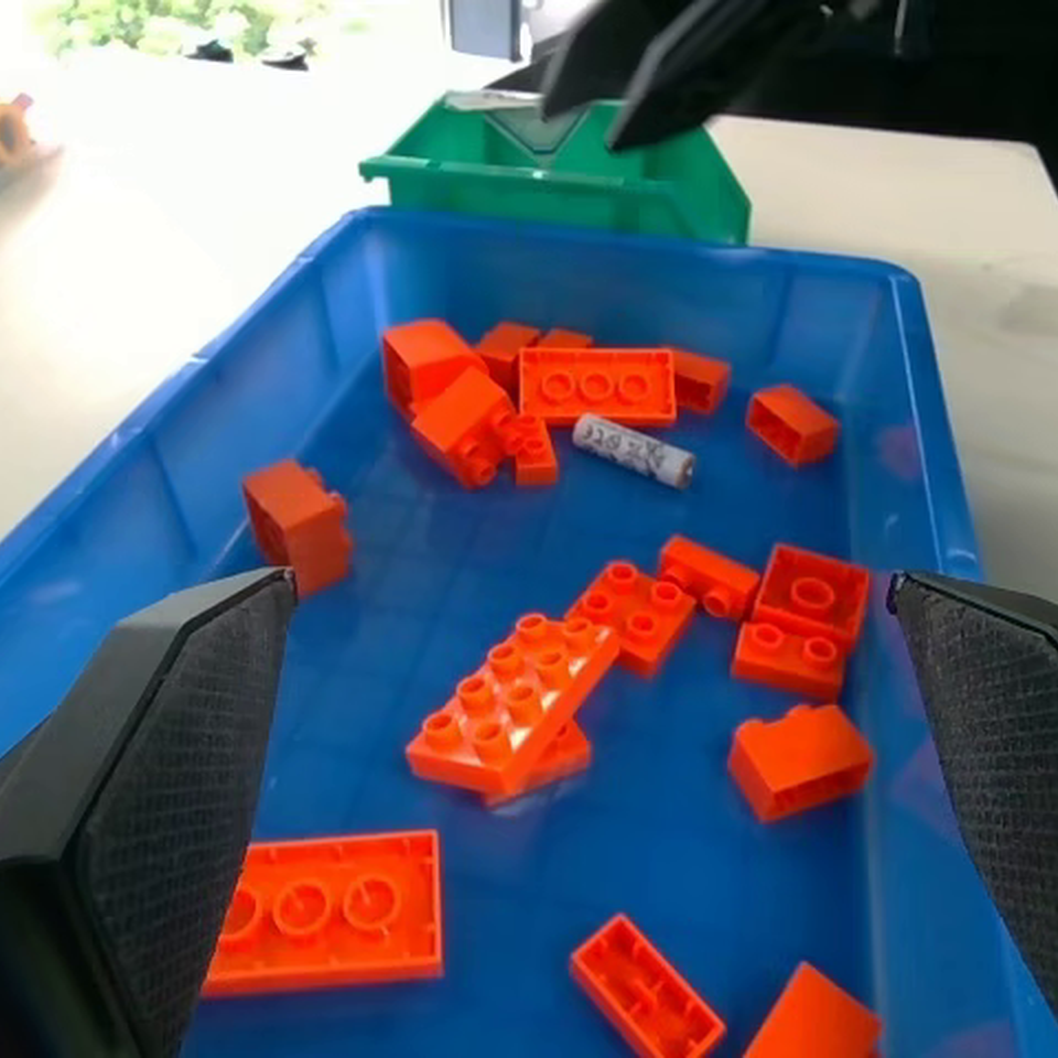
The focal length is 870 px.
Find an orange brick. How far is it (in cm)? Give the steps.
Pixel: (327, 913)
Edges: (314, 841), (326, 986)
Size in the image = sqrt((326 - 314)**2 + (986 - 841)**2) = 145 px
Actual size ~ 3.0 cm
Distance from the camera = focal length * actual size / size in the image = 870 * 3.0 / 145 = 18.0 cm
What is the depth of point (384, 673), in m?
0.249
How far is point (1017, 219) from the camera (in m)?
0.537
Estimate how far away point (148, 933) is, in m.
0.064
